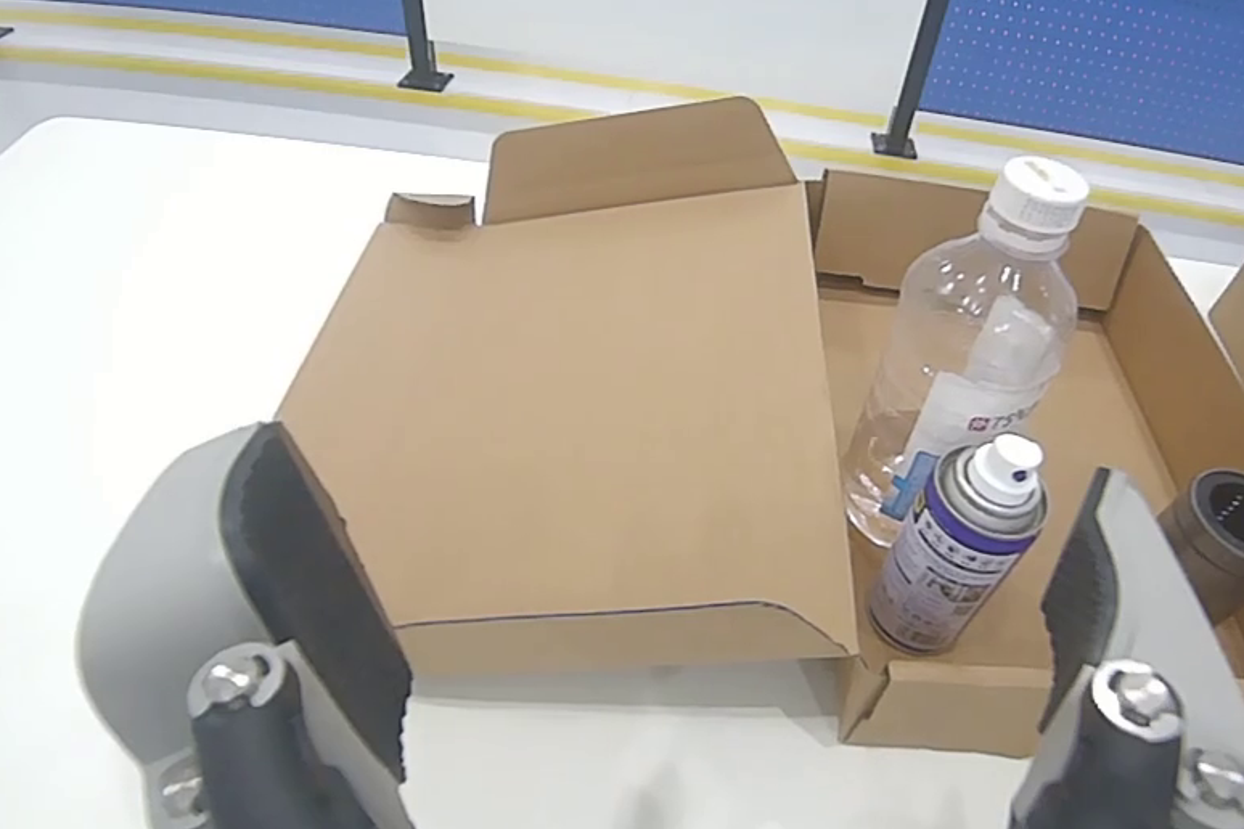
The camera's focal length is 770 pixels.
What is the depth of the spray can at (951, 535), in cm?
26.6
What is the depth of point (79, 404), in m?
0.372
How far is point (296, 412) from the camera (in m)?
0.375
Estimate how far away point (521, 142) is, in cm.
46.5
